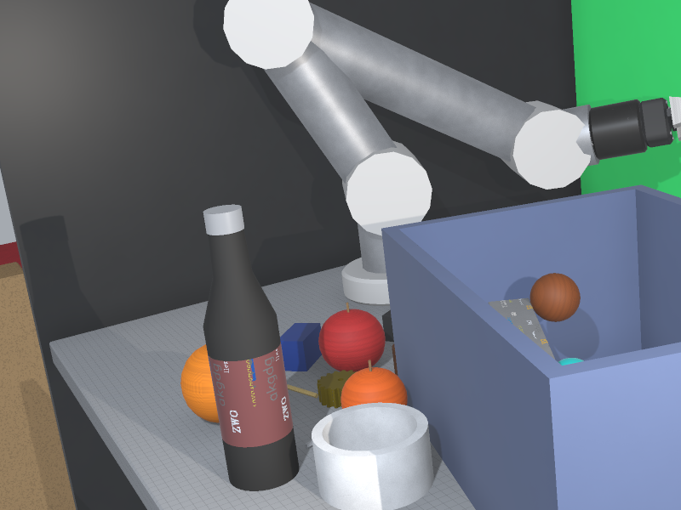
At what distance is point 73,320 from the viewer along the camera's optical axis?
120.5 cm

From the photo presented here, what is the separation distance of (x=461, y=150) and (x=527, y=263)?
22.36 inches

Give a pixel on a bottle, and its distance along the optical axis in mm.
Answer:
[246,362], 734 mm

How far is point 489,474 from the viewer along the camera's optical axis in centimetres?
64.4

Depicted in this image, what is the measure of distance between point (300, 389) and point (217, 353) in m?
0.220

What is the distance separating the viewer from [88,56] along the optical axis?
3.782 ft

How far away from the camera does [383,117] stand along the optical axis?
1.355 meters

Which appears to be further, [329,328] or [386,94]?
[386,94]

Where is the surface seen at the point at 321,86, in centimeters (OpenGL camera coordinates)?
(-2.3, 20.3, -112.0)

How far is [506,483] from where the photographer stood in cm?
60.8

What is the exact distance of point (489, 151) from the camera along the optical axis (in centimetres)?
125.1

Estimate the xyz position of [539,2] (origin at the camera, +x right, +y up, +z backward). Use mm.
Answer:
(307, 389, -1441)

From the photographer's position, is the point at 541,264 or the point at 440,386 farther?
the point at 541,264

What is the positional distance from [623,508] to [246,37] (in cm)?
73.3

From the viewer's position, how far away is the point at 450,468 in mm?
753

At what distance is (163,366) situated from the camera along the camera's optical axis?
106.3 centimetres

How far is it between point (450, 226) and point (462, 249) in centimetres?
2.6
